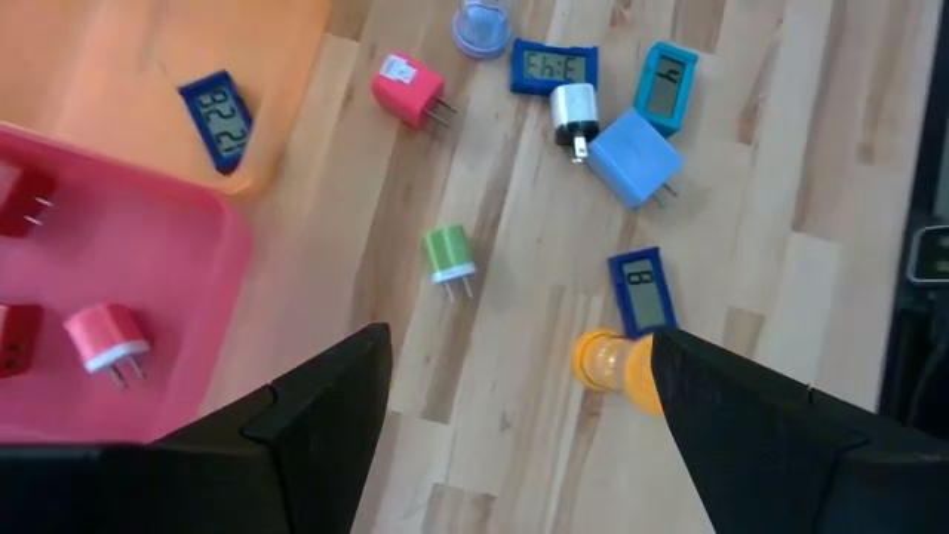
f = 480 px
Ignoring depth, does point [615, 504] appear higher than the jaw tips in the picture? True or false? false
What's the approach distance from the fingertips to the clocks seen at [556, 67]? approximately 0.283 m
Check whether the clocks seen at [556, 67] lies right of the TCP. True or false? true
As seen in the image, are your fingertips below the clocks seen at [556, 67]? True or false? true
